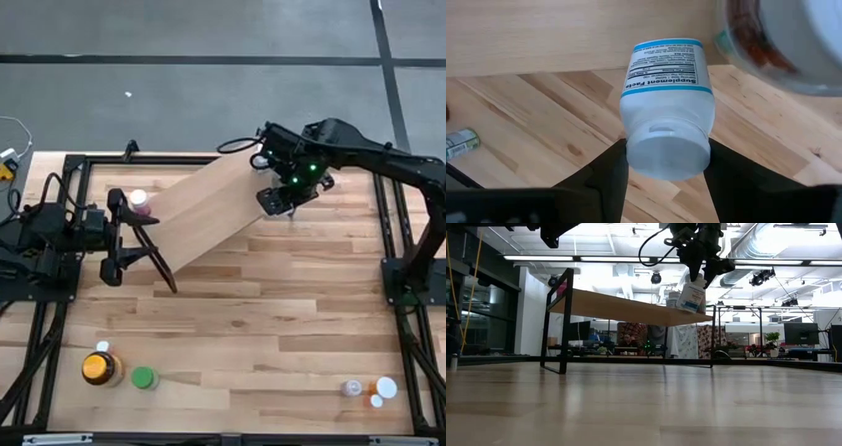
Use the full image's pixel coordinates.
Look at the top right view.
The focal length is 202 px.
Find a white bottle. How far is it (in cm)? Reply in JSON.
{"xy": [666, 109], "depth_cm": 8.6}
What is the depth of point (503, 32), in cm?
17.8
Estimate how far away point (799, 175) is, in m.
0.30
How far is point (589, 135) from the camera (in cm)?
36.4
